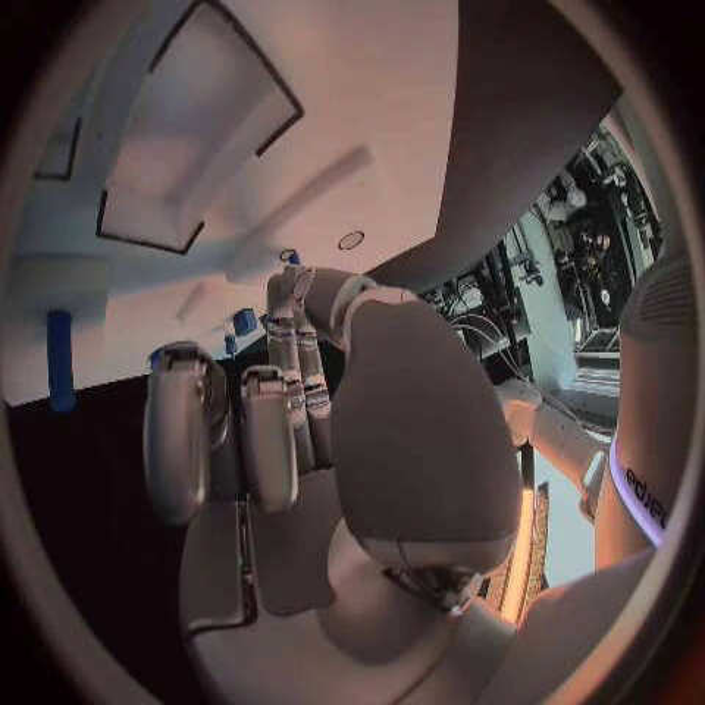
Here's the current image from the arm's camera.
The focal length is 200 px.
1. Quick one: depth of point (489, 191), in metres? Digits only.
0.149
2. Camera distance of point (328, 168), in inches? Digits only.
3.2
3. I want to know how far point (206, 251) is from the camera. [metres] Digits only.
0.089
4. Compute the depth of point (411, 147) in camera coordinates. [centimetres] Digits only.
8.3
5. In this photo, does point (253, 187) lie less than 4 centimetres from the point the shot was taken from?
No
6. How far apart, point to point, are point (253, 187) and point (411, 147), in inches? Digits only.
3.3
